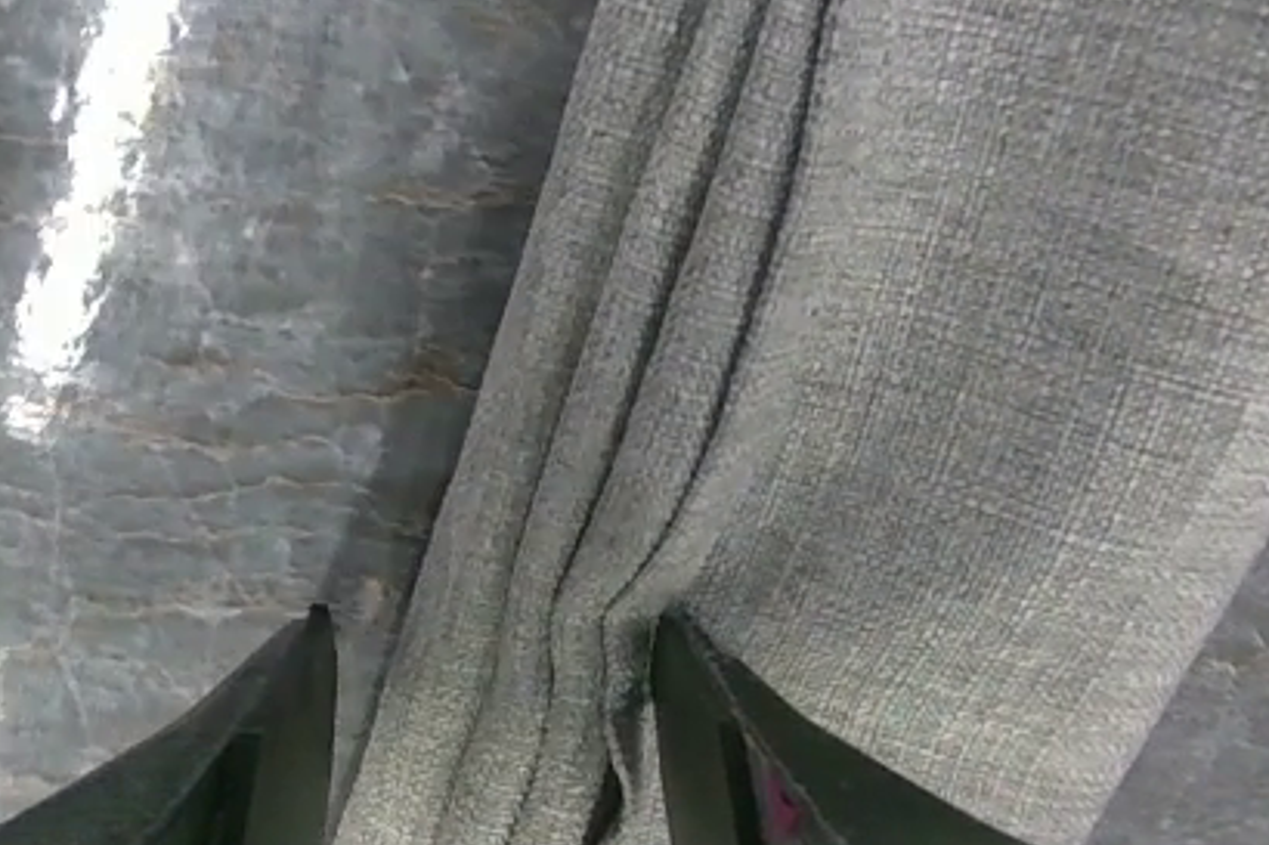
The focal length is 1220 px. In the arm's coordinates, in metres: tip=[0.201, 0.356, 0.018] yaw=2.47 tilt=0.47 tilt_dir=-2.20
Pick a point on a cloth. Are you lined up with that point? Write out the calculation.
Cloth: at (1026, 153)
Where the gripper would land: (492, 649)
Offset right in the image ~ 0.055 m
Offset up in the image ~ 0.059 m
Image right, in the arm's axes = (cos(yaw), sin(yaw)) = (cos(2.47), sin(2.47)) = (-0.783, 0.622)
Image up, in the arm's axes = (-sin(yaw), cos(yaw)) = (-0.622, -0.783)
Move = offset right * image right + offset up * image up = 0.055 * (-0.783, 0.622) + 0.059 * (-0.622, -0.783) = (-0.080, -0.012) m
Goal = tip + move = (0.201, 0.356) + (-0.080, -0.012) = (0.121, 0.344) m
Length of the move = sqrt((-0.080)**2 + (-0.012)**2) = 0.081 m
Lined up (within 0.02 m)? 0.081 >= 0.02, so no
